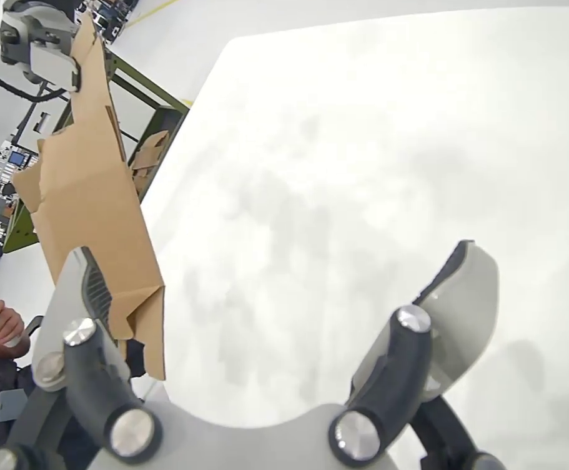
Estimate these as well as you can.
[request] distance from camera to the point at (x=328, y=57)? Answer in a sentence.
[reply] The point at (x=328, y=57) sits about 41.5cm away.
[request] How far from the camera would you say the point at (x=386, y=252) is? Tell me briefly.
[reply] About 28.9cm.
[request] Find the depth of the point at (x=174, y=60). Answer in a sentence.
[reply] It's about 264.7cm away.
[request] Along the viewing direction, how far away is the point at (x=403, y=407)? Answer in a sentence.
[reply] That's 6.5cm.
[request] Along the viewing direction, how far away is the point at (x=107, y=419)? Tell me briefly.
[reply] Around 5.8cm.
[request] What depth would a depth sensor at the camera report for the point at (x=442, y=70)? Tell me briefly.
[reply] Maybe 29.9cm.
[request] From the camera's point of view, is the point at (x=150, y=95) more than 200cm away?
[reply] No.
